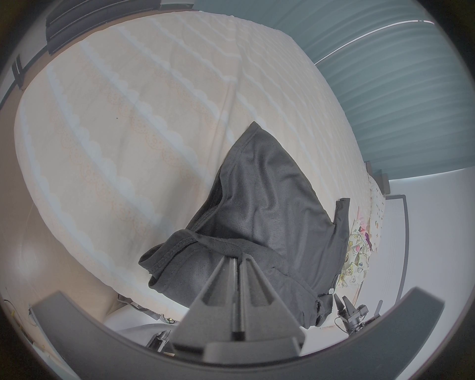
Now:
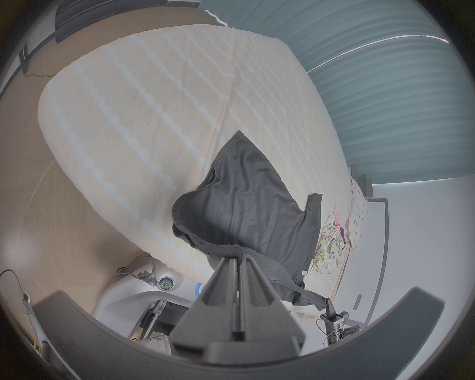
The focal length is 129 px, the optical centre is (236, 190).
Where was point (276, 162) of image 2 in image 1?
[303, 165]
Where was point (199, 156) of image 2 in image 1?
[196, 162]
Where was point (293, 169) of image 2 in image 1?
[320, 172]
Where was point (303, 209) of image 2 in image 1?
[332, 220]
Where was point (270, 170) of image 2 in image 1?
[298, 175]
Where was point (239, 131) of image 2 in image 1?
[254, 123]
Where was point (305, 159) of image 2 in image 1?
[330, 158]
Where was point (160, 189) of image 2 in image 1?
[135, 221]
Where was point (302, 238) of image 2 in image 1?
[332, 254]
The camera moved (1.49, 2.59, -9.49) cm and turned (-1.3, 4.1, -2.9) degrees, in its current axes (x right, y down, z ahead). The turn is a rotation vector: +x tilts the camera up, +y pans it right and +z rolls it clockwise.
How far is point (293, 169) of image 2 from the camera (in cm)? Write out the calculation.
Match in image 1: (320, 172)
Lens distortion: too large to triangulate
Estimated depth ~ 42.7 cm
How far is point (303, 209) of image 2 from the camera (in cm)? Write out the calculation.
Match in image 1: (332, 220)
Lens distortion: too large to triangulate
Estimated depth ~ 45.6 cm
